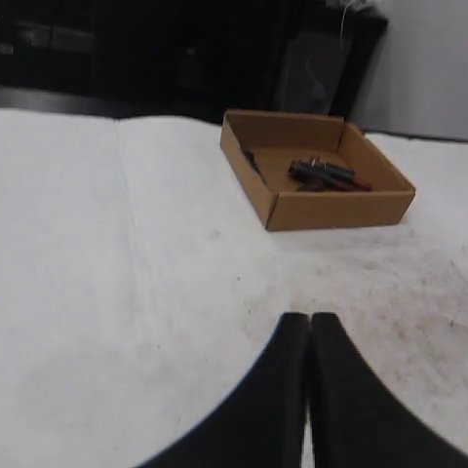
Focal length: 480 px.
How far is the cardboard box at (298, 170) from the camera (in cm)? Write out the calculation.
Real size: about 17.1 cm
Edge pixels: (234, 170), (397, 170)
Size in pixels = 397 - 234 = 163 px
Depth = focal length * real size / size in pixels = 480 * 17.1 / 163 = 50.4 cm
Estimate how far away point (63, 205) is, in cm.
37.4
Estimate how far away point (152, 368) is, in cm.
28.1
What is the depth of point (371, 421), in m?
0.07
